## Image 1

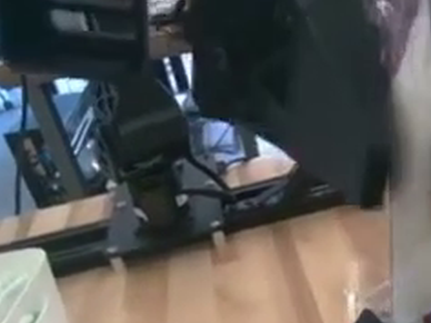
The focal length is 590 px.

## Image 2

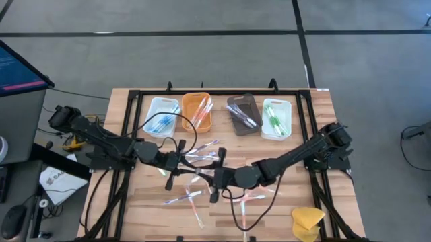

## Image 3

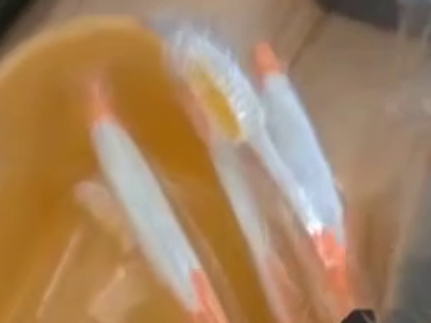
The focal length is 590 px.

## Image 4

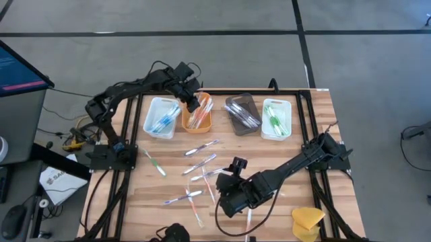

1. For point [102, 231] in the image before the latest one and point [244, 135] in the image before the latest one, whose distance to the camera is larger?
Point [102, 231] in the image before the latest one.
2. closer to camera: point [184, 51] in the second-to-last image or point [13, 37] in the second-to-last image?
Point [184, 51] in the second-to-last image.
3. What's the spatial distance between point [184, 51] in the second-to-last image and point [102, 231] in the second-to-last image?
91 mm.
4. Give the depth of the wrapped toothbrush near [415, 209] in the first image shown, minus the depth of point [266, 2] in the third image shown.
-180 mm.
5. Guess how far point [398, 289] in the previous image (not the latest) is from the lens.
73 mm.
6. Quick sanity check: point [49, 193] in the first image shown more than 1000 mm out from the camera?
Yes.
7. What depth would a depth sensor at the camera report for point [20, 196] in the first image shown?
2908 mm.
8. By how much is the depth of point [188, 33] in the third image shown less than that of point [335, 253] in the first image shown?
397 mm.
